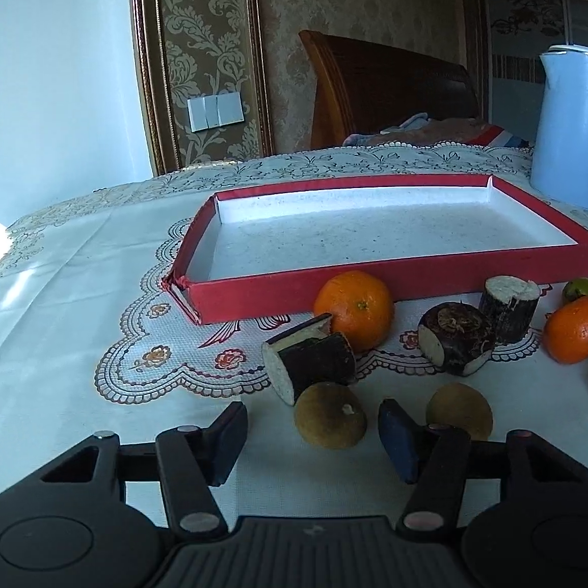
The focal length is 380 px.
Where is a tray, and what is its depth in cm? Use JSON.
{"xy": [259, 251], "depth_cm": 31.0}
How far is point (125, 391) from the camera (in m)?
0.18
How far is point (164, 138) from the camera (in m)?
0.79
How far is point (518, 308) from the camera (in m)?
0.18
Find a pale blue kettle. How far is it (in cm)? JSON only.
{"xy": [584, 148], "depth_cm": 37.4}
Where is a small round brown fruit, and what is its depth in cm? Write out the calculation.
Location: (329, 417)
Endpoints: (294, 415), (365, 415)
Apparent span = 365 - 294 = 71 px
Real span ≈ 2.8 cm
Depth = focal length · real span / apparent span = 380 · 2.8 / 71 = 15.0 cm
